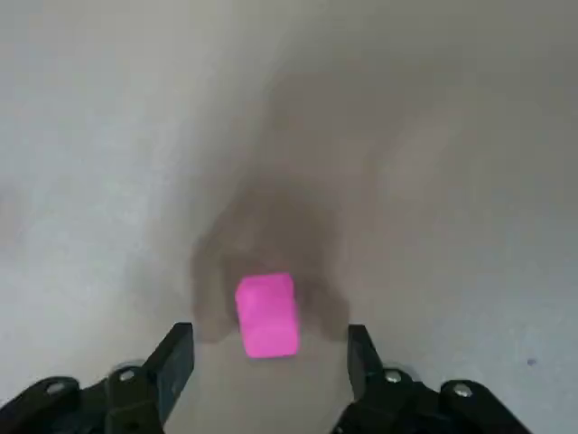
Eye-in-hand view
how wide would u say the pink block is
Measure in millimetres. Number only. 24
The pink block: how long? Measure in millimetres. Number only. 35
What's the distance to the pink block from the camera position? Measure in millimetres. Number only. 142
